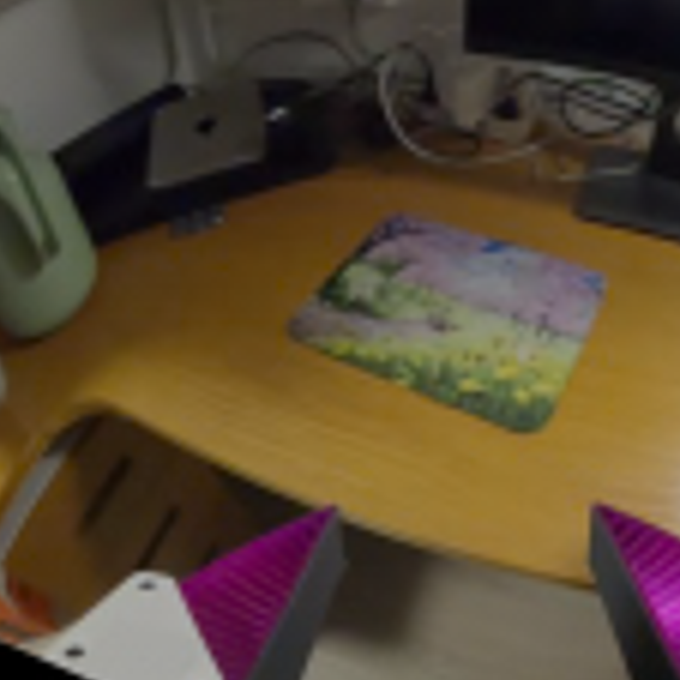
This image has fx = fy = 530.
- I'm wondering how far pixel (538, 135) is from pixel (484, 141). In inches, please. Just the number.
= 3.4
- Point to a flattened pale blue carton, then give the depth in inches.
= Not in this picture.
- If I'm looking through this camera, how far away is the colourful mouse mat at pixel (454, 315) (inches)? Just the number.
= 19.6
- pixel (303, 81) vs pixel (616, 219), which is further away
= pixel (303, 81)
